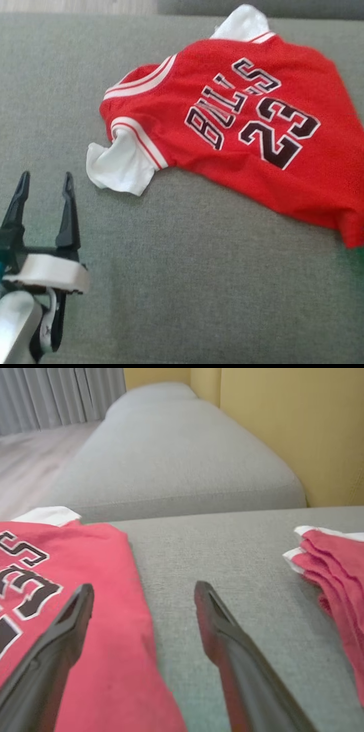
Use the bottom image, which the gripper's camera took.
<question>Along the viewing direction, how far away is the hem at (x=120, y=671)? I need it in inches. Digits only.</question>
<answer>5.0</answer>
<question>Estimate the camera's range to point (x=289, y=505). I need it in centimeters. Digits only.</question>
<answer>52.8</answer>
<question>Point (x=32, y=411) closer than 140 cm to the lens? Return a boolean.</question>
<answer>false</answer>
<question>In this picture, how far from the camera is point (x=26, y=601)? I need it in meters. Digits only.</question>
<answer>0.174</answer>
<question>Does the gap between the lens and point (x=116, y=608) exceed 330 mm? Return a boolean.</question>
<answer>false</answer>
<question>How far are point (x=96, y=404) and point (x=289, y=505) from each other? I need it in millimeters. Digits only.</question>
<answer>3394</answer>
